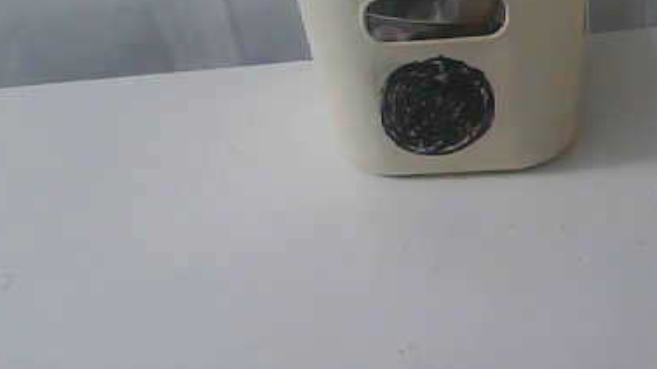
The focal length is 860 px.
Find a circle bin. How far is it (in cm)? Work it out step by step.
Pixel: (485, 100)
Opposite edges: (303, 23), (583, 5)
Size in the image = sqrt((583 - 303)**2 + (23 - 5)**2) = 281 px
Real size ~ 15.7 cm
Depth = focal length * real size / size in the image = 860 * 15.7 / 281 = 48.0 cm
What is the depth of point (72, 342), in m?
0.42
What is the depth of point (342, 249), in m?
0.47
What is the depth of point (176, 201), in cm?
53.7
